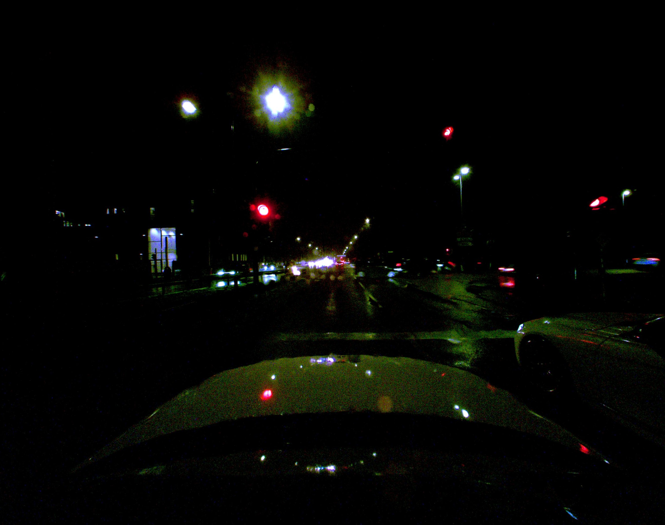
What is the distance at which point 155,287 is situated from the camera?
36.4 feet

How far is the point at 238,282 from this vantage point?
13.4m

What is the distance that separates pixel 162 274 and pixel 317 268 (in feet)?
71.3

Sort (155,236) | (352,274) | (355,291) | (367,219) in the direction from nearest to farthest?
(355,291), (352,274), (155,236), (367,219)

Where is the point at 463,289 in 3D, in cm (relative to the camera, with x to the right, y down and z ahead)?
(643, 141, 1263)

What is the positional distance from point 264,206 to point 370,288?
7.63 metres

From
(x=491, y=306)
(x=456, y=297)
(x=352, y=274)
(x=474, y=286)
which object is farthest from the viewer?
(x=352, y=274)

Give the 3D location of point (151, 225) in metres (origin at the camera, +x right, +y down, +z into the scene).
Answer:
(-31.90, -5.99, 42.73)

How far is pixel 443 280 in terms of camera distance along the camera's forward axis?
701 inches

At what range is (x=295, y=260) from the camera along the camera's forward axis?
3247cm

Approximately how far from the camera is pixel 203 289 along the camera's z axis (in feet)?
41.3

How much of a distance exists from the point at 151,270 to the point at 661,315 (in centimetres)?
4045

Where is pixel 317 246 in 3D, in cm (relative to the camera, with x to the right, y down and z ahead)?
(-335, -246, 4228)

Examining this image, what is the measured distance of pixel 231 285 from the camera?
1386 cm

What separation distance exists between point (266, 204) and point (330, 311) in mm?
4397

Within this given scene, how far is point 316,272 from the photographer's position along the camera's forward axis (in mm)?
42270

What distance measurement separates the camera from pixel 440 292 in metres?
11.6

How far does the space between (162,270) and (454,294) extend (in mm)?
30618

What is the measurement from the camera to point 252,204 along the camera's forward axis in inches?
347

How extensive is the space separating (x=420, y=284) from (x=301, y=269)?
878cm

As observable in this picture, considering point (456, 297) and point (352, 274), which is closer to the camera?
point (456, 297)

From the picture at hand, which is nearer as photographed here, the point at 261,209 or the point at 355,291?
the point at 261,209

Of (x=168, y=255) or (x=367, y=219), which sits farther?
(x=367, y=219)
